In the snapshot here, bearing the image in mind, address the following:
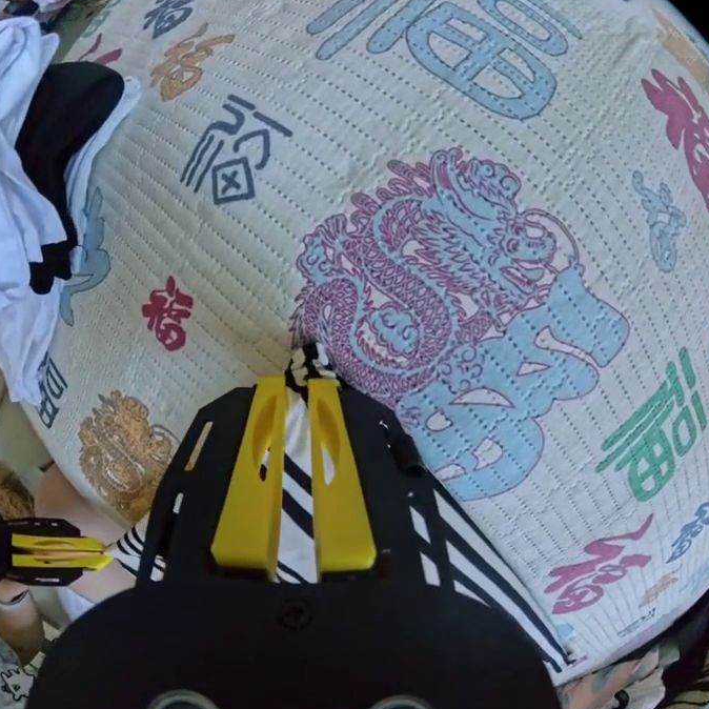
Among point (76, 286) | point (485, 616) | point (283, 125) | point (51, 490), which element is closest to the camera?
point (485, 616)

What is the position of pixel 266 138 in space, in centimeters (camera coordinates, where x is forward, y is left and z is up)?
(13.3, 4.1, 11.9)

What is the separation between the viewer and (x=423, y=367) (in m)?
0.14

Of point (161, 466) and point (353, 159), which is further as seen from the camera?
point (161, 466)

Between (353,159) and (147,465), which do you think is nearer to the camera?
(353,159)

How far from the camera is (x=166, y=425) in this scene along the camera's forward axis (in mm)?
184

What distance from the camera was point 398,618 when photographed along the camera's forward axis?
4.1cm

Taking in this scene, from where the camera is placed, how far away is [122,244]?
0.16 metres

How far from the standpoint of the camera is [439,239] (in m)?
0.13

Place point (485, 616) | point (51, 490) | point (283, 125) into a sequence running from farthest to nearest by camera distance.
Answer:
point (51, 490), point (283, 125), point (485, 616)

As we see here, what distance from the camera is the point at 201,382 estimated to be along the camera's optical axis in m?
0.17

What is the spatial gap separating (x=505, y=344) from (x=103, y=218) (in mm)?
278

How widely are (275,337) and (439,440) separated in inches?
4.08

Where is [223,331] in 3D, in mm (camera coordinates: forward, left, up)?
(160, 75, 14)

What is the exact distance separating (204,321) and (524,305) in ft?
0.57

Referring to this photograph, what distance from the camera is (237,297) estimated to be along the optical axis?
6.07 inches

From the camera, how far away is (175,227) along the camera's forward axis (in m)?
0.15

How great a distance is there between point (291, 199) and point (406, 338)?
3.55 inches

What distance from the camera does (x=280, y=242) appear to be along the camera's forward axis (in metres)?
0.14

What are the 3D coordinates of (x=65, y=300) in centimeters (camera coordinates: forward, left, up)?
(18.1, 25.6, 5.9)

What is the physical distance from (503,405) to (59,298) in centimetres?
35.8

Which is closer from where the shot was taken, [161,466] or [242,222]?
[242,222]
